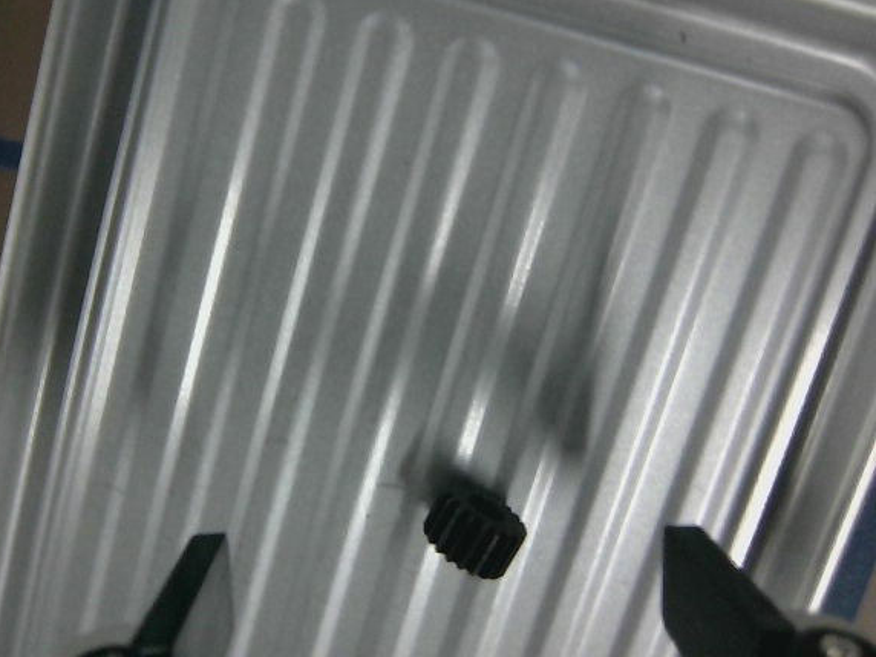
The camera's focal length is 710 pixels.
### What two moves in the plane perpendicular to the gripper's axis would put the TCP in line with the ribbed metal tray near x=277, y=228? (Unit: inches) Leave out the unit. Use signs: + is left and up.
1.5, 2.8

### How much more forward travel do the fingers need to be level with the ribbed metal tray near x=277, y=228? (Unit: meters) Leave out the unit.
0.015

